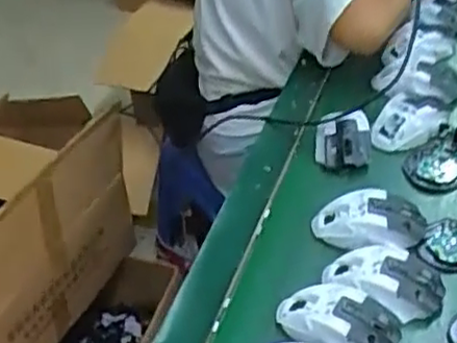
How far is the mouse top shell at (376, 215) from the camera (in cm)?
75.9
